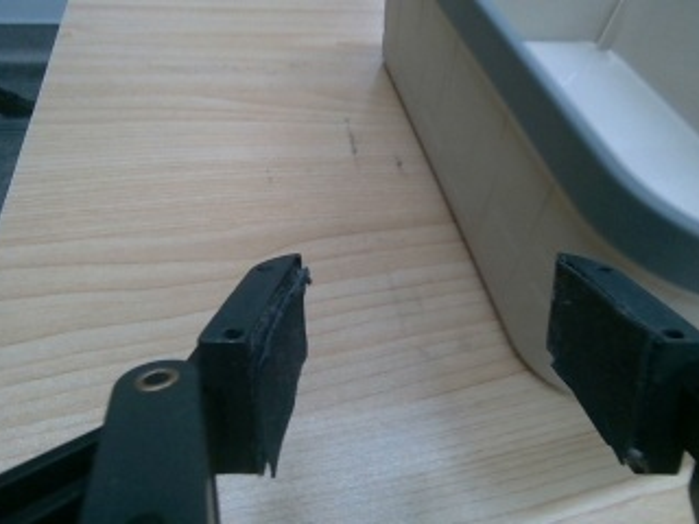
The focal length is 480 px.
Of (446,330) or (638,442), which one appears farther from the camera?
(446,330)

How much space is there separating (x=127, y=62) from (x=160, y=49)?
0.021 meters

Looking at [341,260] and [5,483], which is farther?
[341,260]

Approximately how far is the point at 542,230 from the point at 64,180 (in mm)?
196

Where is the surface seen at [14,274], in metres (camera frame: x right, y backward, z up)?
(-0.122, -0.180, -0.004)

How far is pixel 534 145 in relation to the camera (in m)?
0.131

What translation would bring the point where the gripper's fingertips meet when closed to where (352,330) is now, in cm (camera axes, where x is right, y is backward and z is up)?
(-1.5, -6.2, -1.8)

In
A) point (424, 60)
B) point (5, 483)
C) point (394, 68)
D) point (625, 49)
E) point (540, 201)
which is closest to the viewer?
point (5, 483)

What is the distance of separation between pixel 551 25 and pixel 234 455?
0.349 metres

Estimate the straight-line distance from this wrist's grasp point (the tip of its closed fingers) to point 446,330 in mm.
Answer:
70

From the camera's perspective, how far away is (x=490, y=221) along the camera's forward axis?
6.95 inches

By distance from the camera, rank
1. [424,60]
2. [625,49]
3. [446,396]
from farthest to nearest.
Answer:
[625,49] → [424,60] → [446,396]

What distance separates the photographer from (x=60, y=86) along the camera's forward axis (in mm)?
253

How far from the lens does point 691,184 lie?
9.46 inches

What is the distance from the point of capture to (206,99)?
255mm

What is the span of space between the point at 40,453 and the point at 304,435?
0.076 meters

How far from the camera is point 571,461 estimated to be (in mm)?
150

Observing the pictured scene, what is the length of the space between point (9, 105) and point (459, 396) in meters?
1.336

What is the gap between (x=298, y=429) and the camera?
5.99 inches

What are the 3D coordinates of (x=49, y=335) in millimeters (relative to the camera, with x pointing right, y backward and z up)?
(-101, -166, -25)

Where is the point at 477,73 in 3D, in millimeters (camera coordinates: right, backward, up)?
(46, -167, 68)

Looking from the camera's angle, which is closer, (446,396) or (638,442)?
(638,442)

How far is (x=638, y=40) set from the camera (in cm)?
30.3

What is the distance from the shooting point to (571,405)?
6.36 inches

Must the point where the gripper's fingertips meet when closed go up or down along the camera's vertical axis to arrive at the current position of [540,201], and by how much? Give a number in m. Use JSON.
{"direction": "up", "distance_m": 0.026}

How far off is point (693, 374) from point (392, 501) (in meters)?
0.099

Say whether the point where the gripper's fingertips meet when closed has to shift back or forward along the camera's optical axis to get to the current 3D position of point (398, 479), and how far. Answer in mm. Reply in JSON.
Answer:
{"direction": "forward", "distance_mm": 32}
